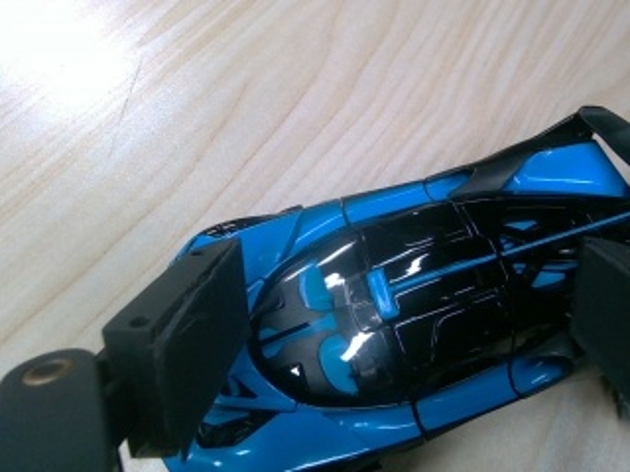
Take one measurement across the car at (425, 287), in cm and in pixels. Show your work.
Physical span ~ 6.2 cm
Edges: (394, 187), (468, 419)
Apparent span = sqrt((468 - 394)**2 + (419 - 187)**2) = 244 px
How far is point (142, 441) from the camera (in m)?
0.063
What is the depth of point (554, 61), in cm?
17.6
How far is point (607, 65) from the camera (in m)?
0.177
